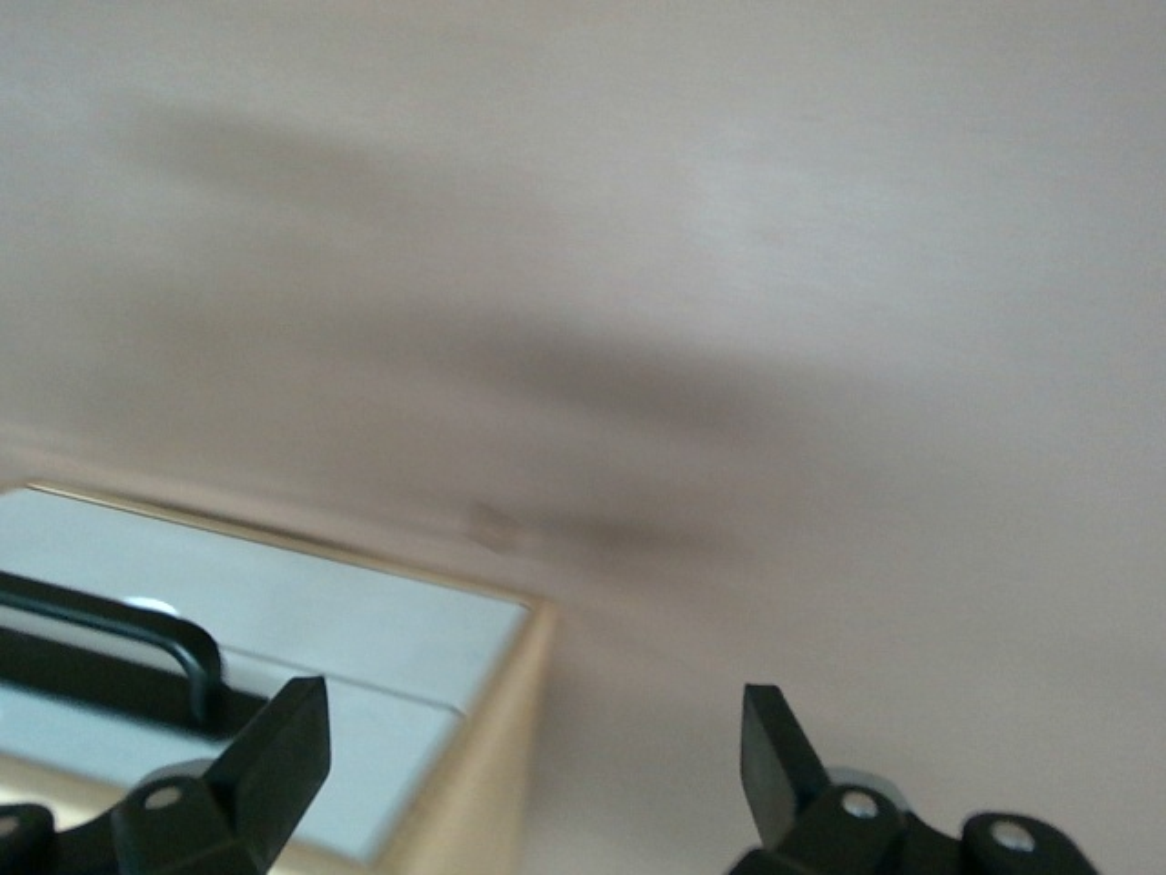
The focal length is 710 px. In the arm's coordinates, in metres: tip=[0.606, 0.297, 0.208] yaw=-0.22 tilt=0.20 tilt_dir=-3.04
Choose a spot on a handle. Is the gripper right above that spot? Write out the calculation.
Handle: at (184, 638)
Spot straight below the gripper: (641, 482)
Error right in the picture ≈ -0.151 m
Error up in the picture ≈ -0.028 m
Picture right, in the arm's axes = (cos(yaw), sin(yaw)) = (cos(-0.22), sin(-0.22)) = (0.976, -0.218)
Picture up, in the arm's axes = (-sin(yaw), cos(yaw)) = (0.218, 0.976)
Move = error right · picture right + error up · picture up = -0.151 · (0.976, -0.218) + (-0.028) · (0.218, 0.976) = (-0.153, 0.006) m
Goal = tip + move = (0.606, 0.297) + (-0.153, 0.006) = (0.453, 0.303) m
Distance to move = √((-0.153)² + 0.006²) = 0.153 m
Lined up (within 0.02 m)? 0.153 ≥ 0.02, so no
